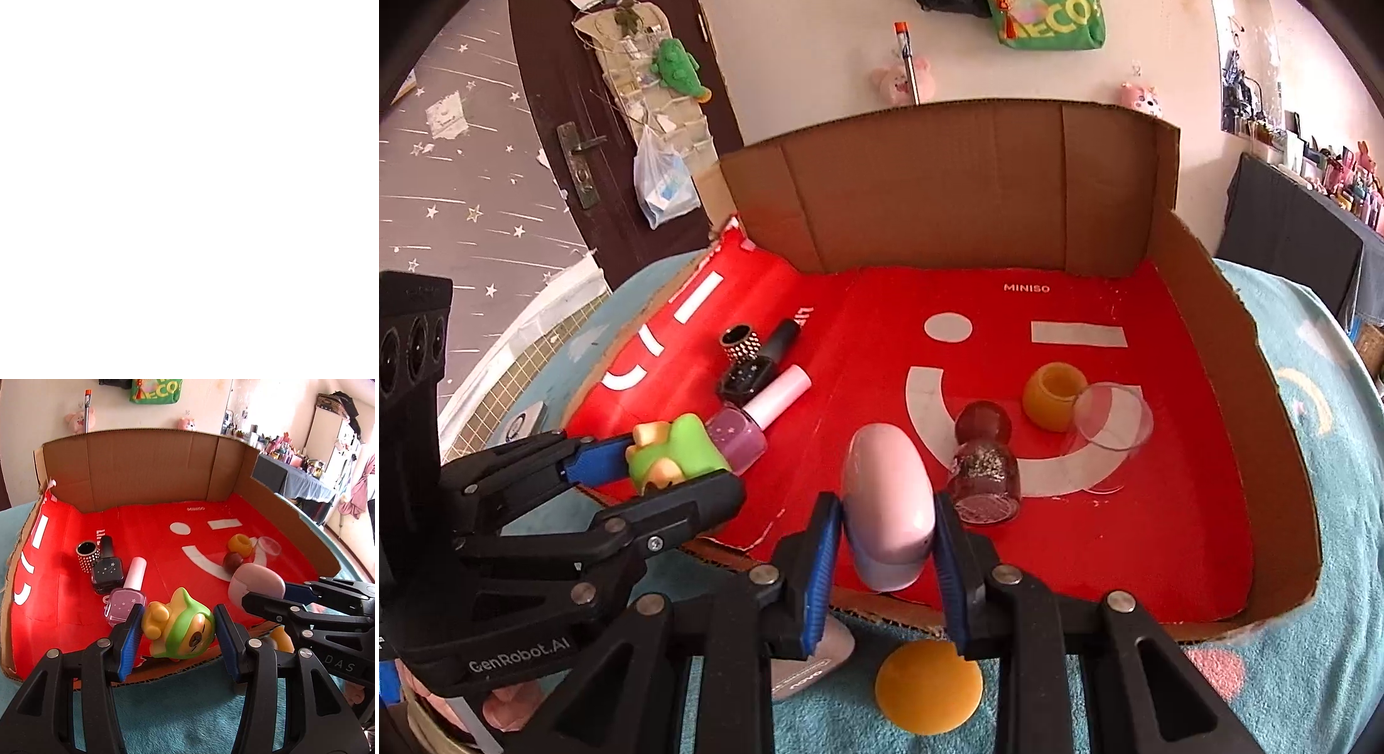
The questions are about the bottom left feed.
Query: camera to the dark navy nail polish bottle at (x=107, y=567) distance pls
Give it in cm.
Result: 16.9 centimetres
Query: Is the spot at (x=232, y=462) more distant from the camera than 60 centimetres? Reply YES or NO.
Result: NO
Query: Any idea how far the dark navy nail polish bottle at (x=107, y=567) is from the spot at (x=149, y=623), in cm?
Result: 10.3 centimetres
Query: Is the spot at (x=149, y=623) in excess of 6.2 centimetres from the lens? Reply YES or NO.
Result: YES
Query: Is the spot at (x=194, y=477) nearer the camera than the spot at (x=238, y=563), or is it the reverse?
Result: the spot at (x=238, y=563)
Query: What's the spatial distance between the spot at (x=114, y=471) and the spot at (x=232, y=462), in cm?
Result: 21.7 centimetres
